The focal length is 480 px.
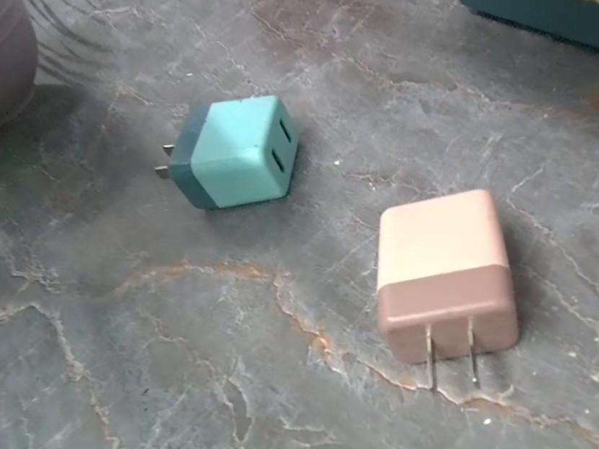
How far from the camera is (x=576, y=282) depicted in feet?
0.472

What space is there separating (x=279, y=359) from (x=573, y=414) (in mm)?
103

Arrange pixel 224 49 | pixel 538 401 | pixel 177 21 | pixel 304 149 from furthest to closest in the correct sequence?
pixel 177 21 > pixel 224 49 > pixel 304 149 > pixel 538 401

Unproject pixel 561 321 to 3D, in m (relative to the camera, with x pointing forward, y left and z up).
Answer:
(0.138, -0.083, -0.028)

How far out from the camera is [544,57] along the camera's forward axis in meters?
0.215

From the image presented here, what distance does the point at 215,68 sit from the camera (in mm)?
325

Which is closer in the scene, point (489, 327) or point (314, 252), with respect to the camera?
point (489, 327)

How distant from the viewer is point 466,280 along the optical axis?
0.436 feet

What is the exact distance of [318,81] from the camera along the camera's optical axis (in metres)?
0.275

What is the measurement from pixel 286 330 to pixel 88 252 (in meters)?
0.123

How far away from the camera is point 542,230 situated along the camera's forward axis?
6.37 inches

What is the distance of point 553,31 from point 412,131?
0.079m

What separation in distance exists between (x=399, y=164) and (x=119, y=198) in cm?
14.8

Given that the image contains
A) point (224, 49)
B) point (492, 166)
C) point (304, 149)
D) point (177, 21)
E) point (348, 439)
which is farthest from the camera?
point (177, 21)

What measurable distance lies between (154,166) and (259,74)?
2.94 inches

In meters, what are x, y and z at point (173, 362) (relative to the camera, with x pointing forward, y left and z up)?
(0.199, 0.046, -0.050)

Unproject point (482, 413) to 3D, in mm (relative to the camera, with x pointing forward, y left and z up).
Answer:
(133, -55, -53)

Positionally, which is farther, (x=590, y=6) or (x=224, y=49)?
(x=224, y=49)

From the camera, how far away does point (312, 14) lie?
319mm

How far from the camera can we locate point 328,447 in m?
0.149

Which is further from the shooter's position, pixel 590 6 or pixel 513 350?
pixel 590 6

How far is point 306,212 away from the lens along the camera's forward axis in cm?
21.9

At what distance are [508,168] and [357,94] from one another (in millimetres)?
95
